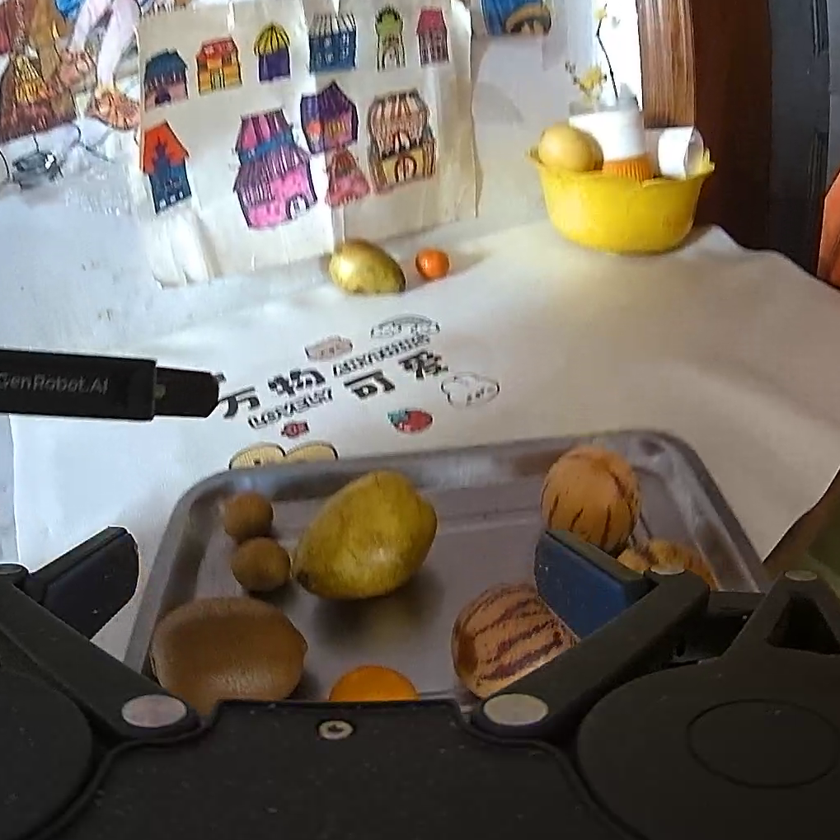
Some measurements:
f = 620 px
Input: If the camera pans steadily, which direction, left or right, makes the tray at (197, 501) drop out of view soonest?
Output: Right
Input: If you stuck a marker halfway between the large yellow-green fruit at (366, 546) and the kiwi, which side of the marker would the large yellow-green fruit at (366, 546) be on, left or right?
Output: Right
Input: From the camera's view, does putting your hand on the left side of the kiwi and pushing move the kiwi toward the orange at (373, 684)?
Output: Yes
Input: Which edge of the photo, left or right, is the yellow bowl at (617, 213) farther from?
Output: Left
